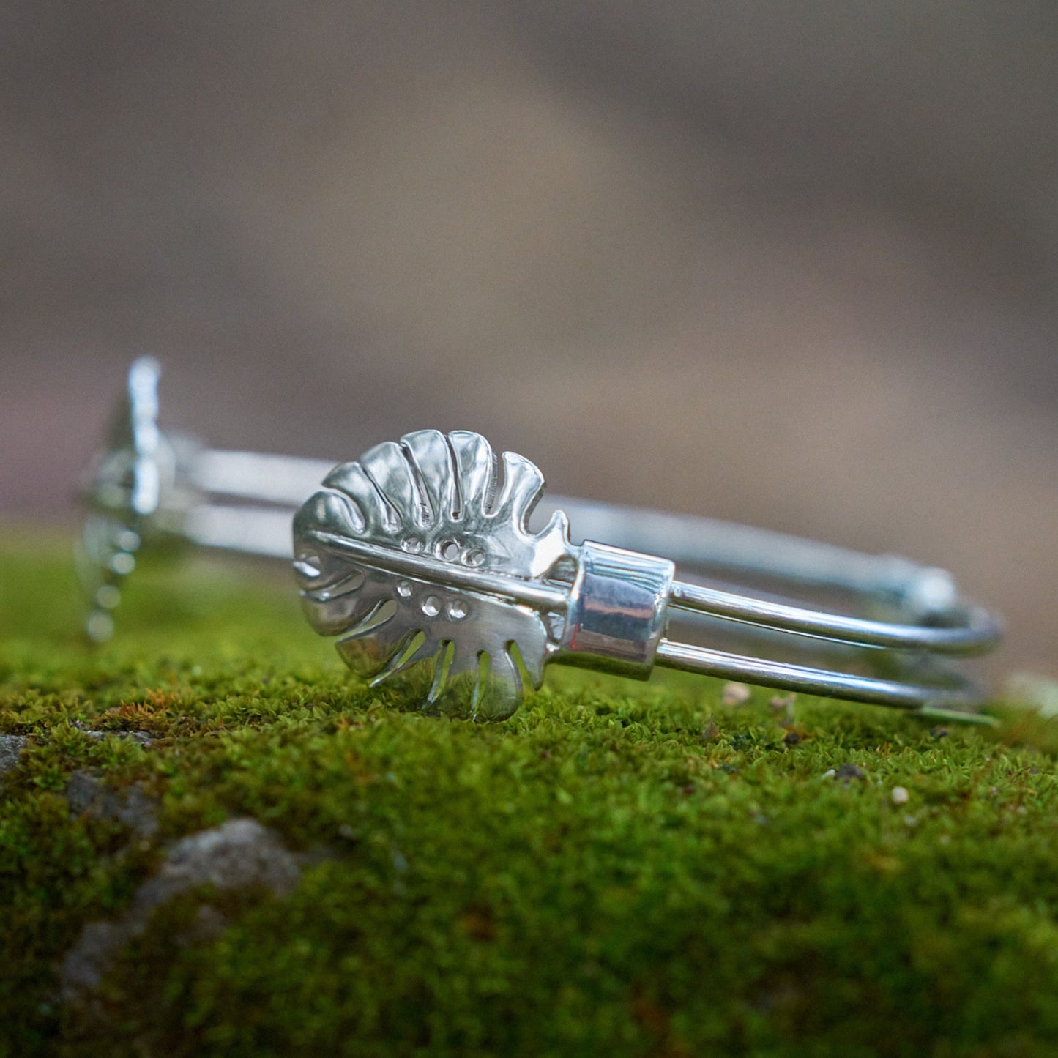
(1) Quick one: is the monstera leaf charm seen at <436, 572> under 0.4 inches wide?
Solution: No
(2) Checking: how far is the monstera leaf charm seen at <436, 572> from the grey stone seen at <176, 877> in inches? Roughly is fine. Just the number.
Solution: 1
